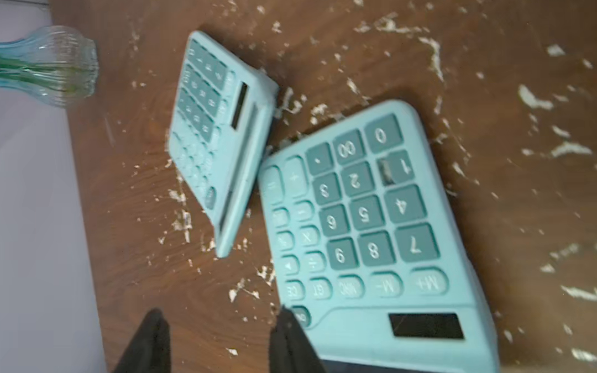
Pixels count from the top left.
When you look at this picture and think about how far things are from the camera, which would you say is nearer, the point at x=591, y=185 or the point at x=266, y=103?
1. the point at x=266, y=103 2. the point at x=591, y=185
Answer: 2
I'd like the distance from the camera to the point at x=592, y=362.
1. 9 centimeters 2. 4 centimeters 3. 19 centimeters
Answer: 3
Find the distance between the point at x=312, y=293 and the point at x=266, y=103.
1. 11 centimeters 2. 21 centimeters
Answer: 1
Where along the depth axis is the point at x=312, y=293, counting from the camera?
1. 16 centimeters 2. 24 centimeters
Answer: 2
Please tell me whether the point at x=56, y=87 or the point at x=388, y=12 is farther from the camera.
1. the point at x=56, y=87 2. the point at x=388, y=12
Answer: 1
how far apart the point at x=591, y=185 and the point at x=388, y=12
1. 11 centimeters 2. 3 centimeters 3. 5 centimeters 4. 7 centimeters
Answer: 1
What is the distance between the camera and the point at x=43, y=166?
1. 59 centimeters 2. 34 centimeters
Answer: 1
